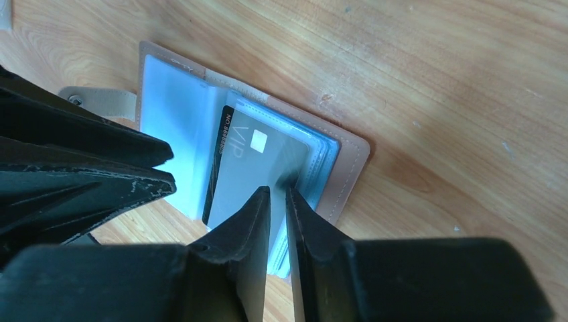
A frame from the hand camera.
[INFO] end effector lateral offset to the dark grey credit card: left: 6 mm
[INFO] the dark grey credit card approach depth from the gripper tips: 20 mm
